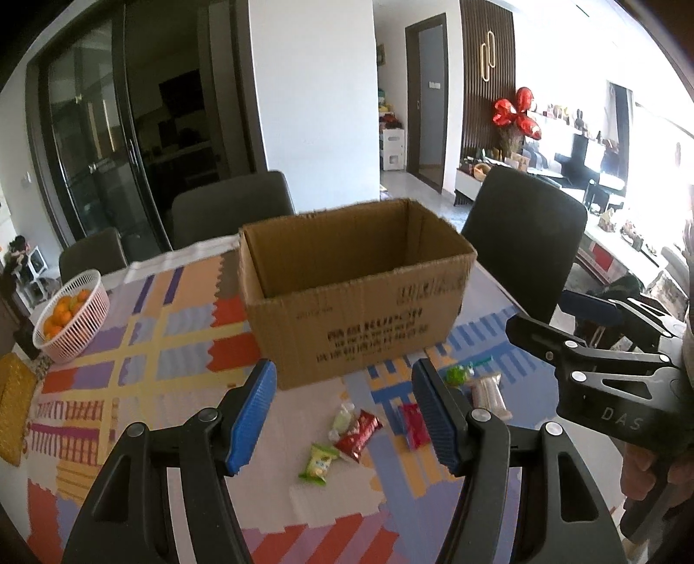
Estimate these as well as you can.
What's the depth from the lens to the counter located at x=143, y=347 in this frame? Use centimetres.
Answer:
Looks like 35.6 centimetres.
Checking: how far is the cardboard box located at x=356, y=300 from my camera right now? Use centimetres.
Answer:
It's roughly 23.1 centimetres from the lens.
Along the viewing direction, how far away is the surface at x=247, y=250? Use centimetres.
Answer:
29.6 centimetres.
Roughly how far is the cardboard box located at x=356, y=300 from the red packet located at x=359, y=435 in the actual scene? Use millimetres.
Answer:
About 138 millimetres.
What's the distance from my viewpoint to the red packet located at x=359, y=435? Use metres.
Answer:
The camera is 0.243 metres from the red packet located at x=359, y=435.
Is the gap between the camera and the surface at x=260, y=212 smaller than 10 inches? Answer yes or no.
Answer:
no
